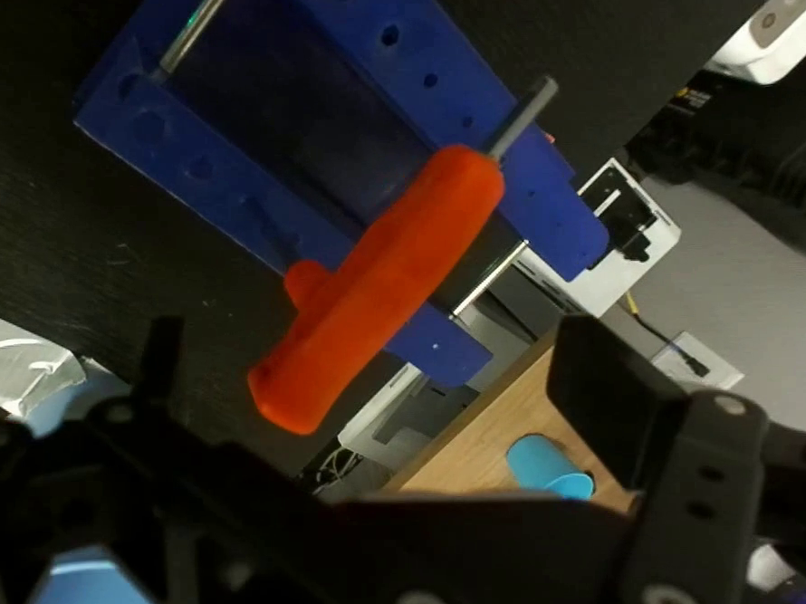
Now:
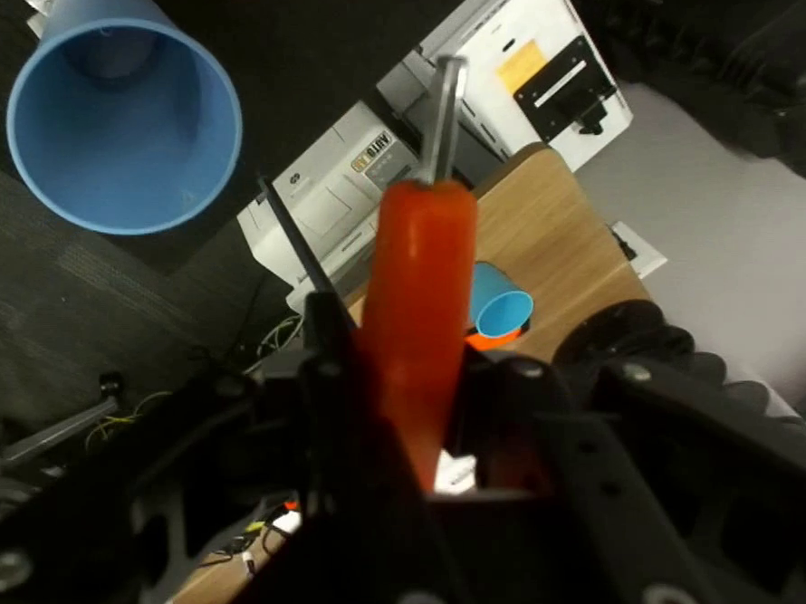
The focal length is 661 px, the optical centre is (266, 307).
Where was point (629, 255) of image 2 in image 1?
[701, 371]
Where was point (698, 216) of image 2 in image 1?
[772, 326]
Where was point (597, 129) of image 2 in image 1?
[642, 256]
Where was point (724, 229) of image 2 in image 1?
[804, 340]
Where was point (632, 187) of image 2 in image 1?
[693, 295]
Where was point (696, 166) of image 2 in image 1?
[762, 269]
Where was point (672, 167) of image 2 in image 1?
[735, 272]
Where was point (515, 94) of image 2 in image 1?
hidden
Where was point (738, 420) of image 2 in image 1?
on the gripper
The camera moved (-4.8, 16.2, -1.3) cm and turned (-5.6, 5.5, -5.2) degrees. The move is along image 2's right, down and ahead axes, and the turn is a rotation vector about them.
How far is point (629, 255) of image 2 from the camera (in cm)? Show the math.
In image 1: (701, 371)
Lens distortion: small
Corrected for the turn = (701, 371) rotated by (5.6, -5.5, 5.2) degrees = (608, 338)
Parallax in y = 338 − 255 = 83 px
Pixels from centre = 338 − 307 = 31 px
Depth = (focal length × move down − pixels from centre × move ahead) ÷ parallax = (661 × 16.2 − 31 × (-1.3)) ÷ 83 = (10708.2 − (-40.3)) ÷ 83 = 10748.5 ÷ 83 = 129.5 cm
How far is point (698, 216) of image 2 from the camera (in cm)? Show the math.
In image 1: (772, 326)
Lens distortion: small
Corrected for the turn = (772, 326) rotated by (5.6, -5.5, 5.2) degrees = (677, 302)
Parallax in y = 302 − 216 = 86 px
Pixels from centre = 302 − 307 = -5 px
Depth = (focal length × move down − pixels from centre × move ahead) ÷ parallax = (661 × 16.2 − (-5) × (-1.3)) ÷ 86 = (10708.2 − 6.5) ÷ 86 = 10701.7 ÷ 86 = 124.4 cm
